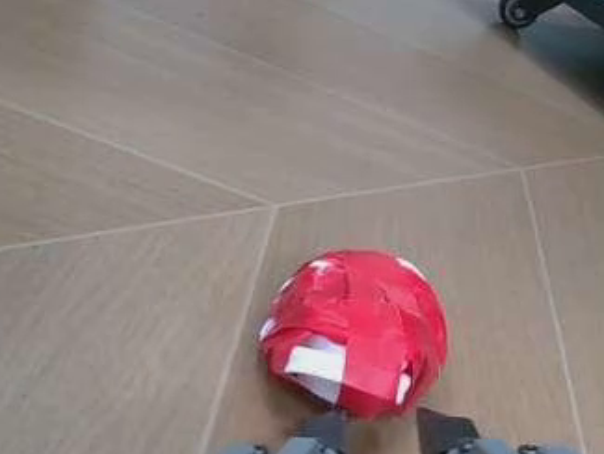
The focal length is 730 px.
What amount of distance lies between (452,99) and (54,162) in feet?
0.96

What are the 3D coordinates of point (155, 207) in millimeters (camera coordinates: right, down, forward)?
(-58, -8, 296)

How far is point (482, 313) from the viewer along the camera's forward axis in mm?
316

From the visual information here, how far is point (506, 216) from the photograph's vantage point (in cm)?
39.6

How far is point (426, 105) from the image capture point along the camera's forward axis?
1.566 ft

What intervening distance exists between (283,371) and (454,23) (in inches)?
19.57

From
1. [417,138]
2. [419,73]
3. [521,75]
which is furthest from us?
[521,75]

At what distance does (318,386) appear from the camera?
22.3 cm

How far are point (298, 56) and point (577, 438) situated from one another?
290 millimetres

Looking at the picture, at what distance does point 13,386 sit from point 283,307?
0.09m

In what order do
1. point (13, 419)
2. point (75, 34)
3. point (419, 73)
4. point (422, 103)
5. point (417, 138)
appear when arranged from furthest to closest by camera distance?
point (419, 73) > point (422, 103) > point (417, 138) > point (75, 34) > point (13, 419)

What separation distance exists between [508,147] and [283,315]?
0.28 m

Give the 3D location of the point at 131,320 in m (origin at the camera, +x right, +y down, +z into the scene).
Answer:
(-0.056, 0.031, 0.245)

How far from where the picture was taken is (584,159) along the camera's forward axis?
0.50 meters

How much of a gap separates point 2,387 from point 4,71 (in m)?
0.18

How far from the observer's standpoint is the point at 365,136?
16.14 inches

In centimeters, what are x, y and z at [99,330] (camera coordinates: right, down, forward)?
(-6.5, 3.3, 23.6)

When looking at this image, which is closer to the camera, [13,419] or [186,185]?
[13,419]

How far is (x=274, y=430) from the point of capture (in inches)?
8.96

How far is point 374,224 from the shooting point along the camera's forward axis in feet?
1.12

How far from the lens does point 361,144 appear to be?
1.318 ft

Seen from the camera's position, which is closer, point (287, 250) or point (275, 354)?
point (275, 354)

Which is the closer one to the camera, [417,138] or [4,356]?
[4,356]
